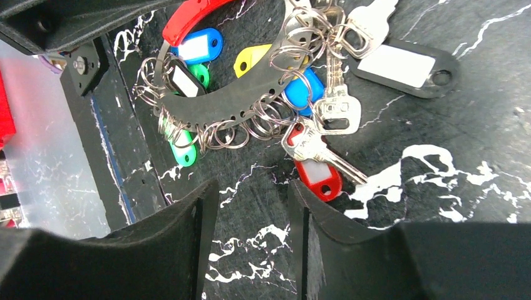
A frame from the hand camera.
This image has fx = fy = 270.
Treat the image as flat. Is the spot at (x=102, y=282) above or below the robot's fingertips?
below
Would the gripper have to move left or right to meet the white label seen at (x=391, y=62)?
right
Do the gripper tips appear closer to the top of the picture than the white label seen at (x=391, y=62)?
no
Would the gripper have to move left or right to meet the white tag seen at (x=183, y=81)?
left
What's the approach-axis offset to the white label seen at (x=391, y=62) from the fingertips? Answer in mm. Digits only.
29
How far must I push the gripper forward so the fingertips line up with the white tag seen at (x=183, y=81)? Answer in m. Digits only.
0.086
